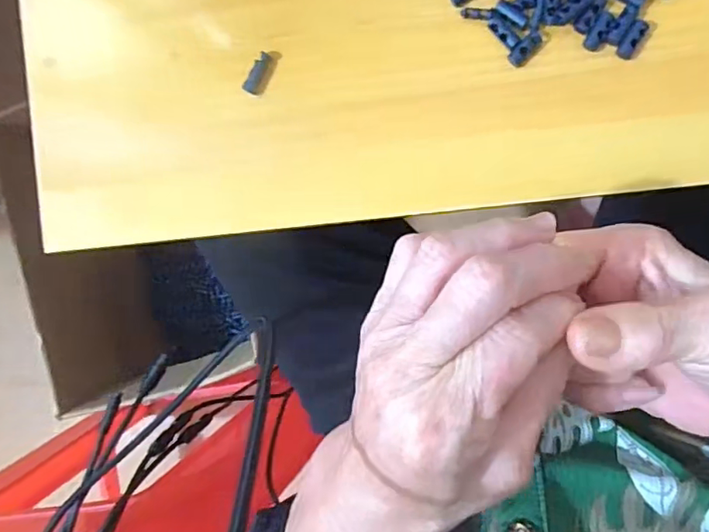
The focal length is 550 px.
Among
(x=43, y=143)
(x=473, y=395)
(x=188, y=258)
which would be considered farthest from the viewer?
(x=188, y=258)

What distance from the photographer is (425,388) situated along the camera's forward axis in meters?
0.170

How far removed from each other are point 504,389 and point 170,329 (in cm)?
32.2

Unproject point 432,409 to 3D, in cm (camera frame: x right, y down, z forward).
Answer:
(2.4, 4.3, 16.6)

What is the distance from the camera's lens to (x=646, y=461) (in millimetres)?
270

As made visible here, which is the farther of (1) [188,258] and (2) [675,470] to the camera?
(1) [188,258]

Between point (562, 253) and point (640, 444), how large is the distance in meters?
0.151

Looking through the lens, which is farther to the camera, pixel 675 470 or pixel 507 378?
pixel 675 470

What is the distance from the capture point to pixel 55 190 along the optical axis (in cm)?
35.8

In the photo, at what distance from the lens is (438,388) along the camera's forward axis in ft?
0.553

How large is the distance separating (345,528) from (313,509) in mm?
23

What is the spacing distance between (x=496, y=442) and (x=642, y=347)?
2.29 inches

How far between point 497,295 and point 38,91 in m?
0.318

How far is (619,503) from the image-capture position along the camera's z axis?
0.261m

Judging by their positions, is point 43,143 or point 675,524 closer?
point 675,524

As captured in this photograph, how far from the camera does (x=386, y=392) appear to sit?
17.6 centimetres

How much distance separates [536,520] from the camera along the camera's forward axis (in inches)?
9.94

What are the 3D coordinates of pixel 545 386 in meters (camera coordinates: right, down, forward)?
(0.068, 0.043, 0.192)

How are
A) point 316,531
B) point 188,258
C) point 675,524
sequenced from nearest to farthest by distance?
point 316,531 < point 675,524 < point 188,258

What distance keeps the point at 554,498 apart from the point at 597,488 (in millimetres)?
27

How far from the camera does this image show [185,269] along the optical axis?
1.390 ft

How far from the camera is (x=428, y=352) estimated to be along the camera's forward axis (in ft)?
0.565

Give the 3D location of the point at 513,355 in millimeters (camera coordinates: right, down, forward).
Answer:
(50, 28, 169)
